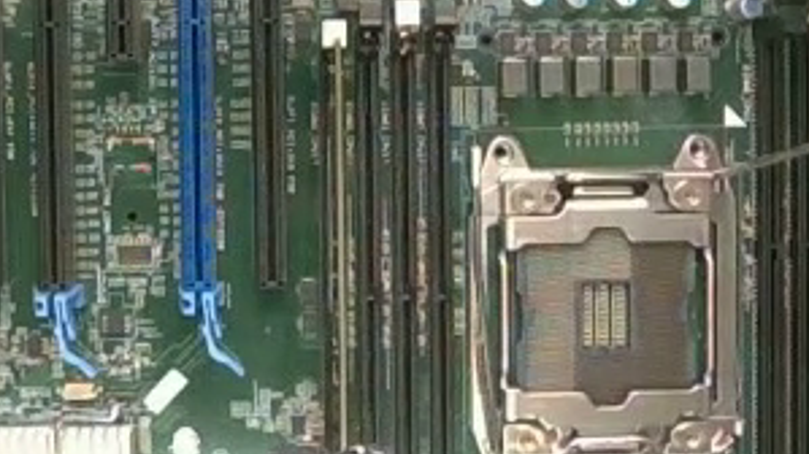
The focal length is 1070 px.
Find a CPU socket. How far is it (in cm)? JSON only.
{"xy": [604, 271], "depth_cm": 30.6}
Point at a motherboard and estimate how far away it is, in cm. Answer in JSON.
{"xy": [358, 133], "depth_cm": 30.6}
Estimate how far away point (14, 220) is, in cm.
31.2
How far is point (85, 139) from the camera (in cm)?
31.1
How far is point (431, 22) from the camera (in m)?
0.306
